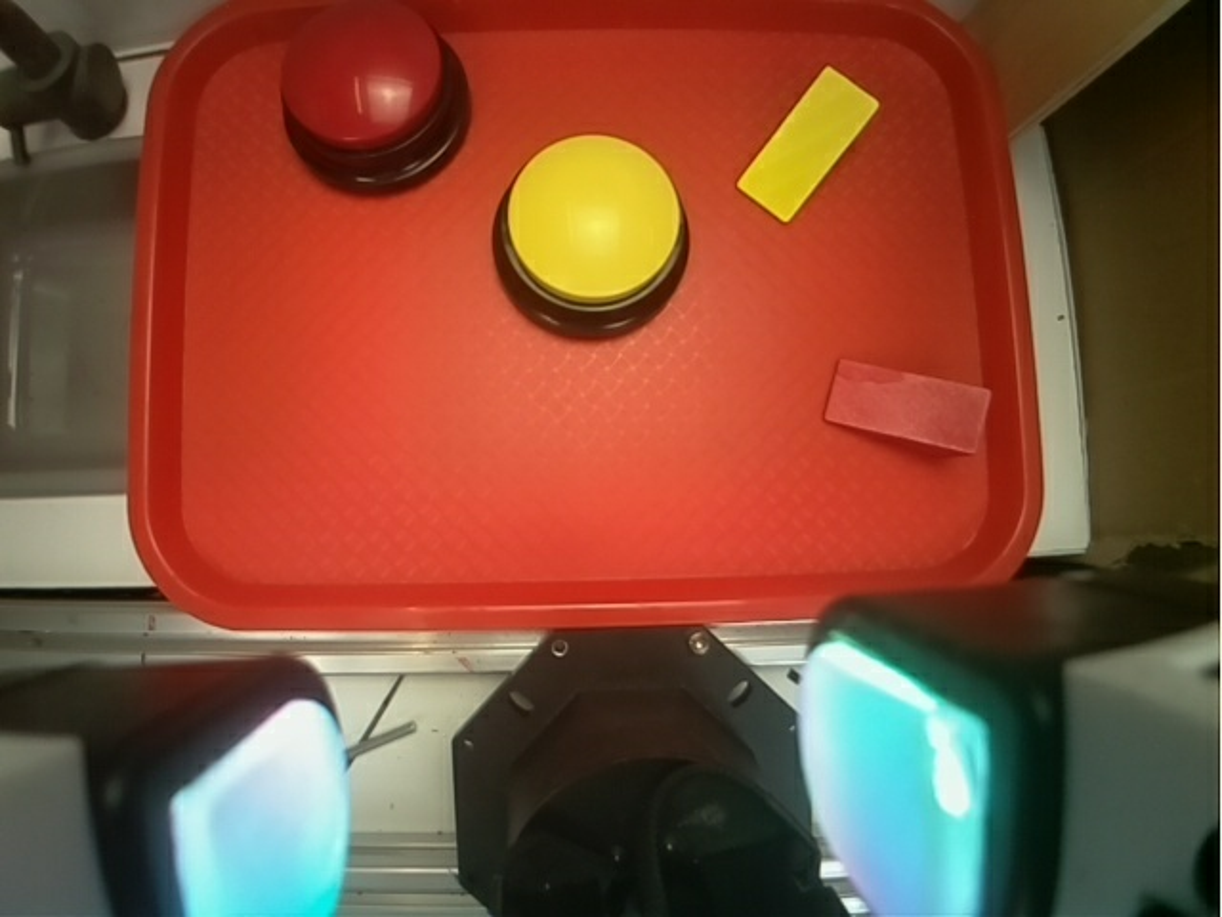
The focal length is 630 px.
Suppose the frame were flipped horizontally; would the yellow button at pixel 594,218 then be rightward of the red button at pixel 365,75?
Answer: no
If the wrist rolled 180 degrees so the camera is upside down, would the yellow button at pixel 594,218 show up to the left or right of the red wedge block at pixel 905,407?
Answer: right
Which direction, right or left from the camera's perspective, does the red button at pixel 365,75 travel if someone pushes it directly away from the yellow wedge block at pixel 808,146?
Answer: left
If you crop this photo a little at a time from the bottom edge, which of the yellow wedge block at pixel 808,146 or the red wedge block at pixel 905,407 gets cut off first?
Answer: the red wedge block
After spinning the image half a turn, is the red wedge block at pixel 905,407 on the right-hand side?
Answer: no
